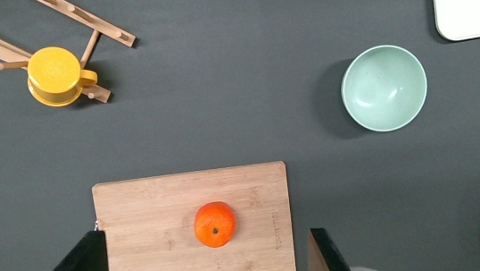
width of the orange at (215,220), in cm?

6.5 cm

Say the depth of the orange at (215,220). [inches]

21.1 in

